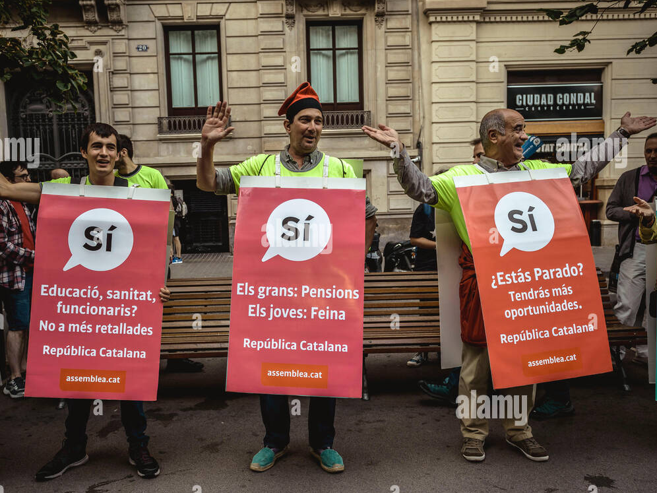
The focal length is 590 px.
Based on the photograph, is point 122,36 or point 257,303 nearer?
point 257,303

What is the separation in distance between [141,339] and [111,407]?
174cm

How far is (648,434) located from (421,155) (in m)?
11.6

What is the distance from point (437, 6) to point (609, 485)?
1350cm

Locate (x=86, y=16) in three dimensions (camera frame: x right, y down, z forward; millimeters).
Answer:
(-5858, -5554, 14251)

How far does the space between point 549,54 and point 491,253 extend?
1333 centimetres

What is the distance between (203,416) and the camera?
464 centimetres

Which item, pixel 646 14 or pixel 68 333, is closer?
pixel 68 333

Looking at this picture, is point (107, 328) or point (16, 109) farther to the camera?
point (16, 109)

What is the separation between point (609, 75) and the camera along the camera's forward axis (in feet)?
50.1

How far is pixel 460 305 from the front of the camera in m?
3.88

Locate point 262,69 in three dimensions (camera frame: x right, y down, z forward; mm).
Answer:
(-1653, -4417, 14962)

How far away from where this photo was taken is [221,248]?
15511 mm

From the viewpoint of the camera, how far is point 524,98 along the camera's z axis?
15.4 m

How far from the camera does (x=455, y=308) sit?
3.91 m

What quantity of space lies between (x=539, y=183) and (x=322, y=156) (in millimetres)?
1345

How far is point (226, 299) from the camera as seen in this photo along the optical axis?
5.33 m

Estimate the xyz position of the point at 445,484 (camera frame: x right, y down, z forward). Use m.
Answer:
(0.68, 1.39, 3.47)

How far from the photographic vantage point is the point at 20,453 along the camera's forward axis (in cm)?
391

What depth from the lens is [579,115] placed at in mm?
15453

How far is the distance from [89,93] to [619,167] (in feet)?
45.2
